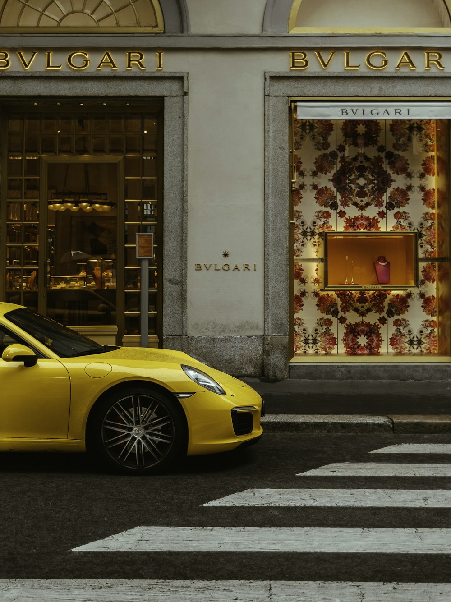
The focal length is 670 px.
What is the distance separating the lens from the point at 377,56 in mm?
10547

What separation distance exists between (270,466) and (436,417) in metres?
2.61

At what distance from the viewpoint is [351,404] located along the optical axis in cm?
827

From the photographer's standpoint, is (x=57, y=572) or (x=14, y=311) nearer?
(x=57, y=572)

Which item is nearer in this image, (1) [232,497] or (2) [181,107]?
(1) [232,497]

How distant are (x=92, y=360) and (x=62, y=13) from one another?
25.0 feet

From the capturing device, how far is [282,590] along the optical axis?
10.7 feet

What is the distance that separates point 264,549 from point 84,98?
8.76 meters

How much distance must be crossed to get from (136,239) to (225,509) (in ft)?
16.1

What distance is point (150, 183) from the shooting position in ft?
36.9

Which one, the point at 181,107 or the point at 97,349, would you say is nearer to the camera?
the point at 97,349

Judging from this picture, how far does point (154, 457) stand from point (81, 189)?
22.6 ft

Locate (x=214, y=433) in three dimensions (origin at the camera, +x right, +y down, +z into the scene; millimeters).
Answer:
(-86, 1068, 5379)

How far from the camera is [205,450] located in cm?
539

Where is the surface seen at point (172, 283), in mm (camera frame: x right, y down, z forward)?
(-849, -279, 10570)

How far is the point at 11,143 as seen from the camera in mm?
11234

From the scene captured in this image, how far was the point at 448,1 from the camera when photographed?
1079 centimetres

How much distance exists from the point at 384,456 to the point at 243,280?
481 cm

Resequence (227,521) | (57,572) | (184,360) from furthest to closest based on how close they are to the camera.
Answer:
(184,360) → (227,521) → (57,572)

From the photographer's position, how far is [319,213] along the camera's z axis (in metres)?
11.1

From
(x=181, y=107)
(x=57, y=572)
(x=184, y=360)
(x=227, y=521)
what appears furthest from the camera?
(x=181, y=107)

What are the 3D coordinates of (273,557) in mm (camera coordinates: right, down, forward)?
(264, 1424, 3691)

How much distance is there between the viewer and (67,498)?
4.75 metres
